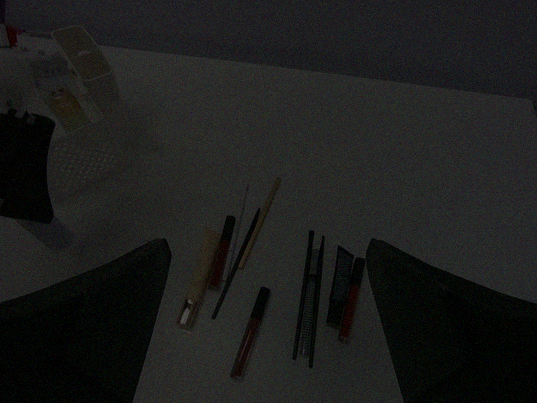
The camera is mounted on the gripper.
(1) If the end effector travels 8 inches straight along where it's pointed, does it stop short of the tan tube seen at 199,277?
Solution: no
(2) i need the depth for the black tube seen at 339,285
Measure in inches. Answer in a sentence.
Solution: It's roughly 15.3 inches from the lens.
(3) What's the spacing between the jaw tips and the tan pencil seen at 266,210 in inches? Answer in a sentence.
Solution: That's about 12.4 inches.
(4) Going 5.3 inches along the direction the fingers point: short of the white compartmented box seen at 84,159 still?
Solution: yes
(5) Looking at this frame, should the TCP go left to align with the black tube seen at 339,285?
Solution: no
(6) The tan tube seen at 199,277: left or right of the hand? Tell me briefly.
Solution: left
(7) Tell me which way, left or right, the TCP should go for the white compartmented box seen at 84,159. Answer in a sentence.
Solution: For the white compartmented box seen at 84,159, it's left.
